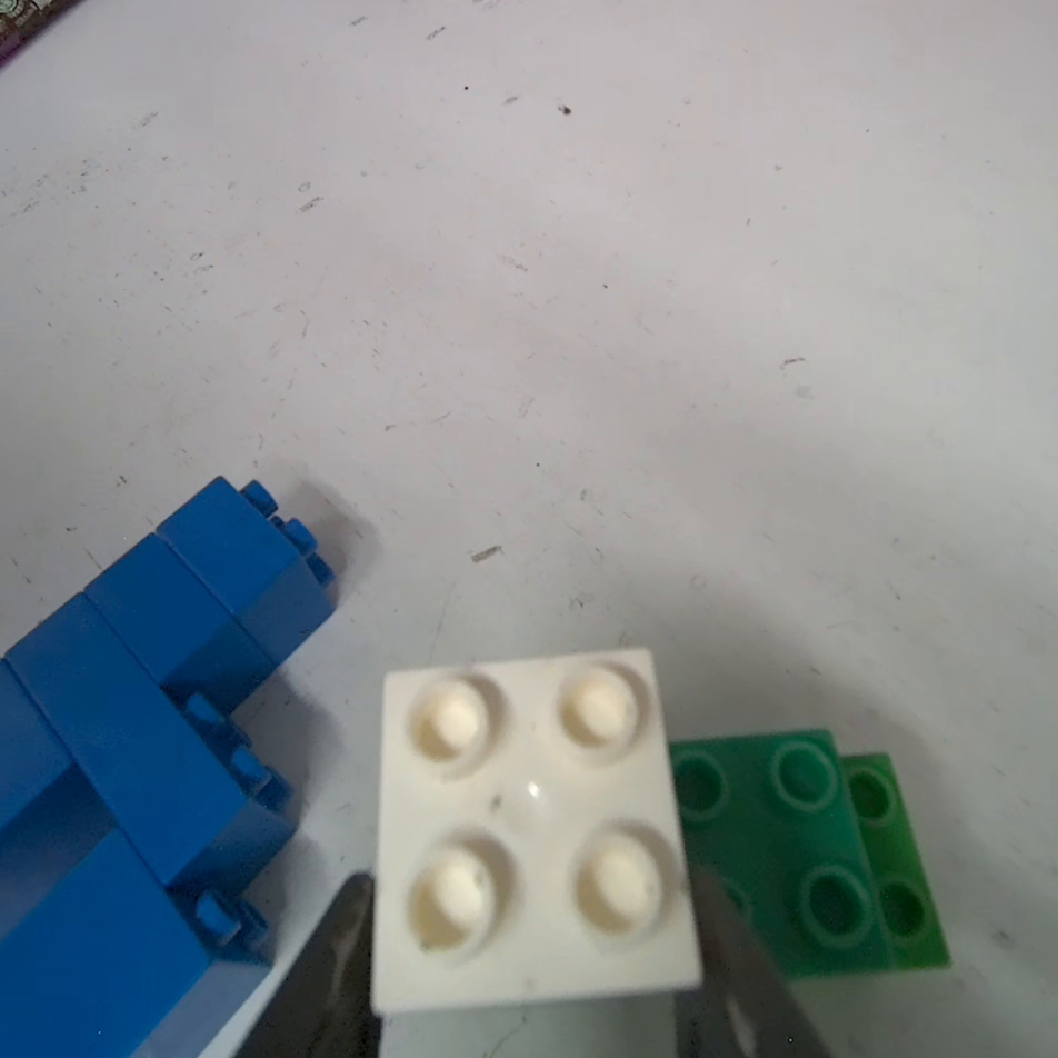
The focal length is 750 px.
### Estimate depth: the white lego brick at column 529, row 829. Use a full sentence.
In this image, the depth of the white lego brick at column 529, row 829 is roughly 7.8 centimetres.

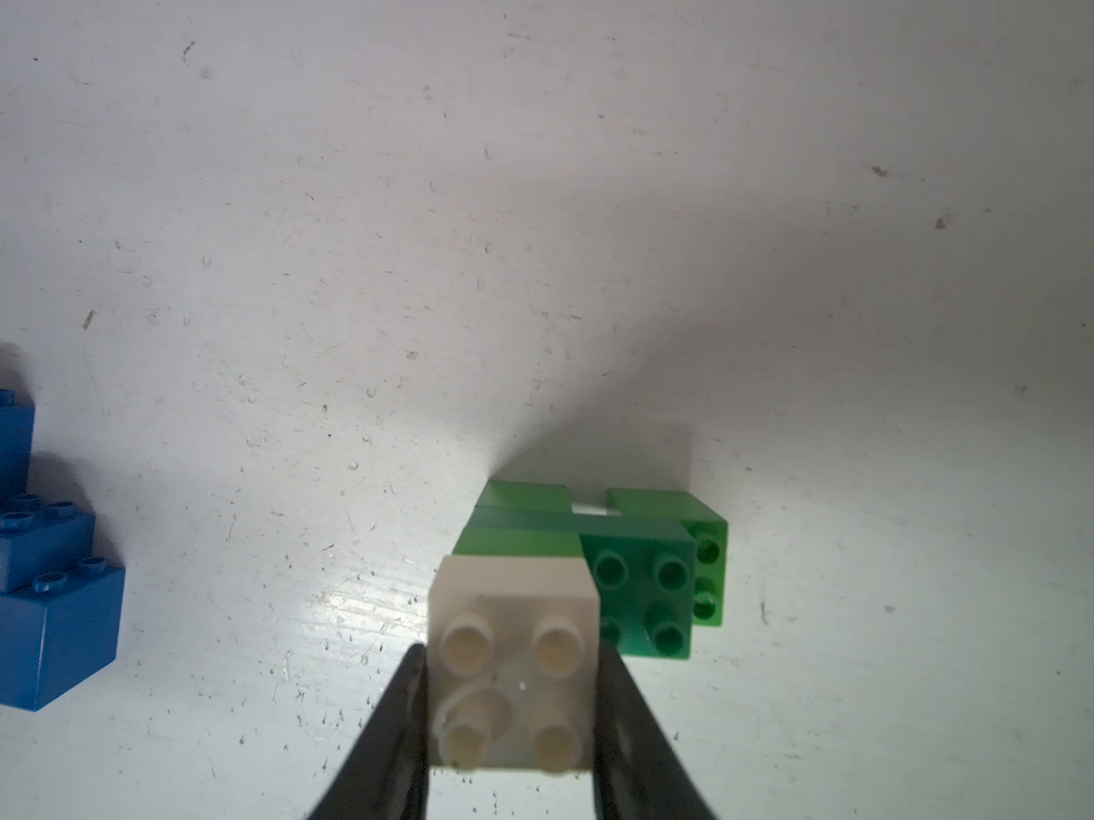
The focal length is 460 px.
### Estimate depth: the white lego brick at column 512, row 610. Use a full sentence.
In this image, the depth of the white lego brick at column 512, row 610 is roughly 8.5 centimetres.

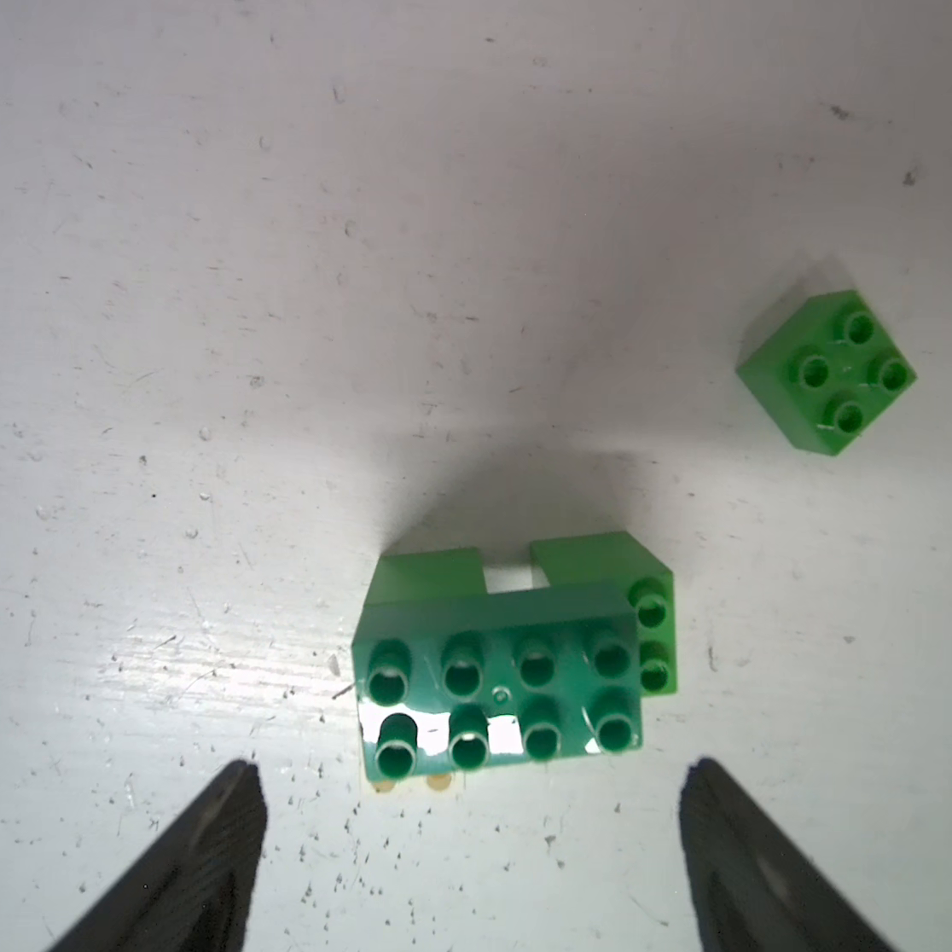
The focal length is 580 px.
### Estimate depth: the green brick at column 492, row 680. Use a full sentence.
In this image, the depth of the green brick at column 492, row 680 is roughly 12.4 centimetres.

